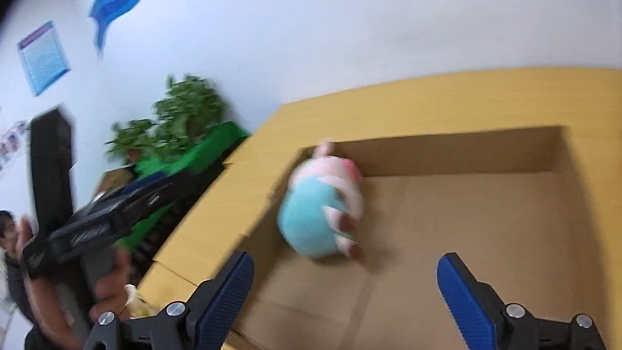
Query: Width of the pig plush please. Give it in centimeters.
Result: about 11.4 centimeters
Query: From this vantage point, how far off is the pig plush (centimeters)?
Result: about 31.7 centimeters
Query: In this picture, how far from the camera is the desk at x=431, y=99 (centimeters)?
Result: about 65.3 centimeters
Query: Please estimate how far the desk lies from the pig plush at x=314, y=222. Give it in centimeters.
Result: about 49.7 centimeters
